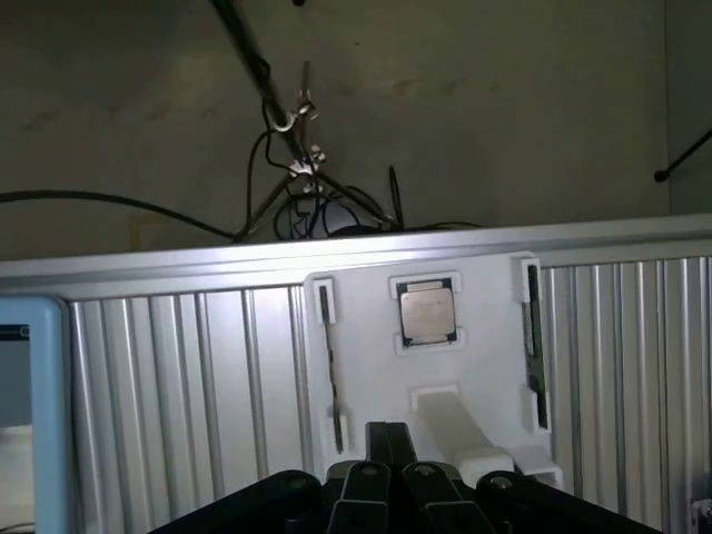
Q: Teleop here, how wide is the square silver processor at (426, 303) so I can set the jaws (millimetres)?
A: About 42 millimetres.
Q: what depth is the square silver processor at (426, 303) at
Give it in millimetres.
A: Depth: 350 millimetres.
